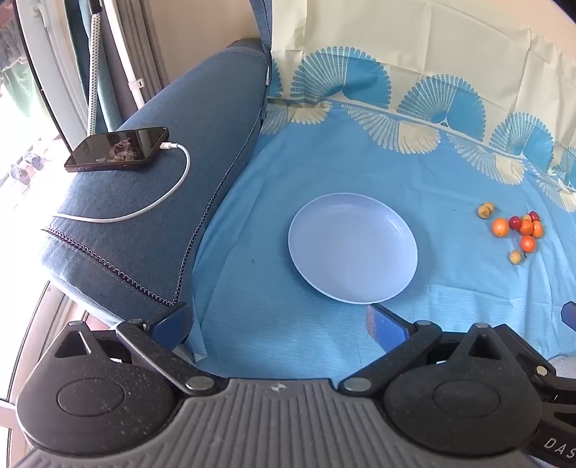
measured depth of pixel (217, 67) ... 479 millimeters
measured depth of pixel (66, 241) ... 213 millimeters
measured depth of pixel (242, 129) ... 473 millimeters
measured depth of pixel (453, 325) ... 308 millimeters
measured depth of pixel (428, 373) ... 58 millimeters
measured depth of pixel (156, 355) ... 71 millimeters
